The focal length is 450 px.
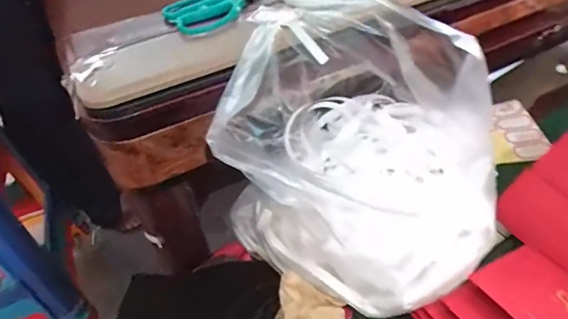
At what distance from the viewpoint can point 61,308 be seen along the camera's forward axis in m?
0.935

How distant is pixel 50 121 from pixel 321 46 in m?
0.849

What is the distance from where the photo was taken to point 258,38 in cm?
43.7

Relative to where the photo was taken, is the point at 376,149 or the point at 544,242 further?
the point at 544,242

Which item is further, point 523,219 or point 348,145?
point 523,219

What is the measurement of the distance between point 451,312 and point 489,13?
1.239ft

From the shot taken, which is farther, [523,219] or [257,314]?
[523,219]

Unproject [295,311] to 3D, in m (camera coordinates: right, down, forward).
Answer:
(0.012, 0.163, 0.492)

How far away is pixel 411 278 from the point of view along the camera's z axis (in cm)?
42.4

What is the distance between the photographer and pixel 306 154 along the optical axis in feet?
1.427

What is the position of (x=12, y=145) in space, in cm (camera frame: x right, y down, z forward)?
(-67.0, -3.5, 111.8)

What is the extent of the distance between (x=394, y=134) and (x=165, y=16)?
28.1 centimetres

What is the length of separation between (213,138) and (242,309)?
0.716 feet

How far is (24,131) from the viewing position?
1.090 metres

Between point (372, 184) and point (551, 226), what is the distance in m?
0.234

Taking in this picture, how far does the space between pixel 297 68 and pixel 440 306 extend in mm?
270

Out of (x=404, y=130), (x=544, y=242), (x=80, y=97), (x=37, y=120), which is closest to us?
(x=80, y=97)

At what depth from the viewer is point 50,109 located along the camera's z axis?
102.6cm

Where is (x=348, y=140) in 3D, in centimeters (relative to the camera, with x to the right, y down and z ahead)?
(6.5, -1.9, 45.3)

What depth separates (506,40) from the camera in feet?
2.070

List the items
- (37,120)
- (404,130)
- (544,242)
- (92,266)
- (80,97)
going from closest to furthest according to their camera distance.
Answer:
1. (80,97)
2. (404,130)
3. (544,242)
4. (37,120)
5. (92,266)

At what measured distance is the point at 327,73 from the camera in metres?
0.495

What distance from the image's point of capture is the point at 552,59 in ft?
2.613
